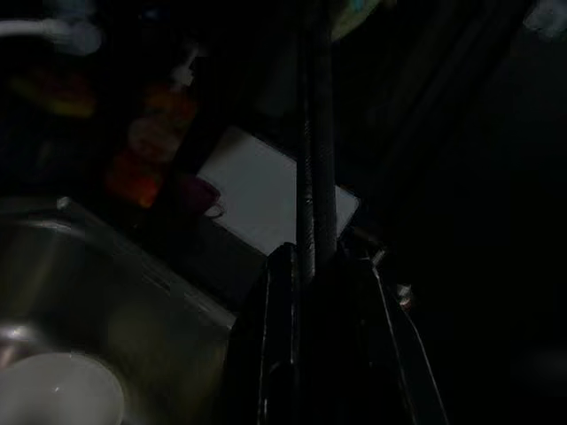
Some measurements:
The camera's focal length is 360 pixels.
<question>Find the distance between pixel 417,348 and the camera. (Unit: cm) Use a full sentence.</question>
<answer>Looking through the camera, pixel 417,348 is about 6.9 cm away.</answer>
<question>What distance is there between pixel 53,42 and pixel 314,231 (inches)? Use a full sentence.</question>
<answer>Between pixel 53,42 and pixel 314,231, the distance is 13.8 in.</answer>
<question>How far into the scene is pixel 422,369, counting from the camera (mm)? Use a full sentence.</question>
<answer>Pixel 422,369 has a depth from the camera of 65 mm.</answer>
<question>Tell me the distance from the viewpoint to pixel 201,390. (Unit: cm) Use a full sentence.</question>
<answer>From the viewpoint of this photo, pixel 201,390 is 47.6 cm away.</answer>
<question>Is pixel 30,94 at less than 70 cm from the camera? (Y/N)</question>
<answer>Y</answer>
